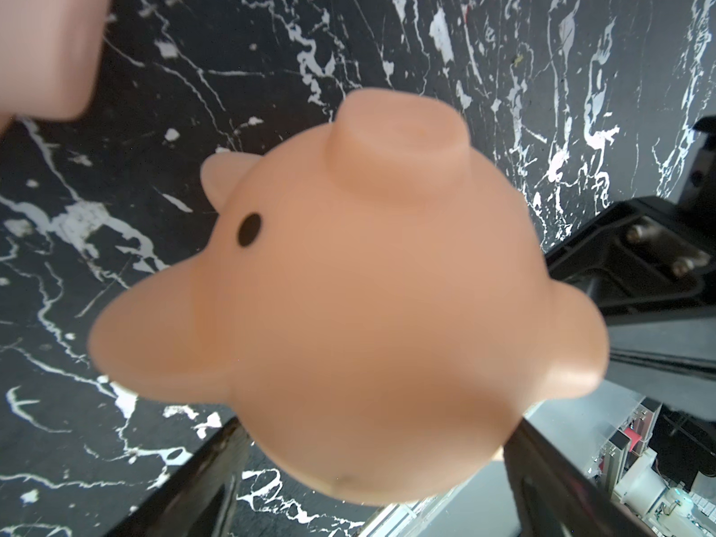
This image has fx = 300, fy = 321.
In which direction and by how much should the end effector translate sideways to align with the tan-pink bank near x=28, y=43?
0.051 meters to the left

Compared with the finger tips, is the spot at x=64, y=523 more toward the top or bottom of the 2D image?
bottom

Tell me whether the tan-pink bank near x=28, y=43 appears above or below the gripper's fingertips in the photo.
above

